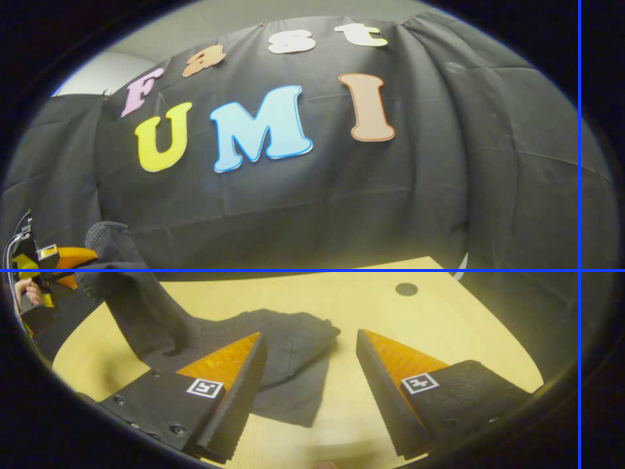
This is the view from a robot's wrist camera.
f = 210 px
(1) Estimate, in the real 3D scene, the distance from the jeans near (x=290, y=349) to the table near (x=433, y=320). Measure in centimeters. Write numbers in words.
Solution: twenty-seven centimetres
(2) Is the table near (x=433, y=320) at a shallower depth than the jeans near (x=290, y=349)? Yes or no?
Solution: no
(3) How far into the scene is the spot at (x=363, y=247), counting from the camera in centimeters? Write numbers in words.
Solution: sixty-nine centimetres
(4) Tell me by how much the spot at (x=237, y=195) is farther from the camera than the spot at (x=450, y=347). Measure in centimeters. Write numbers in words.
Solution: thirty-nine centimetres
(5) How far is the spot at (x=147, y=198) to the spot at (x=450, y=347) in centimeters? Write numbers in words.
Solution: one hundred ten centimetres
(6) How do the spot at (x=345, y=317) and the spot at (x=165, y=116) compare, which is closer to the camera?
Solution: the spot at (x=345, y=317)
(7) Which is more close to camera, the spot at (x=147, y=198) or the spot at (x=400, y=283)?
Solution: the spot at (x=400, y=283)
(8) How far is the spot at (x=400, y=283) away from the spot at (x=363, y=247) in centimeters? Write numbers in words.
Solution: twenty-four centimetres
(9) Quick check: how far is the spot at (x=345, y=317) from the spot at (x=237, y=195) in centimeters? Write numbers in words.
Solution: fifty-two centimetres
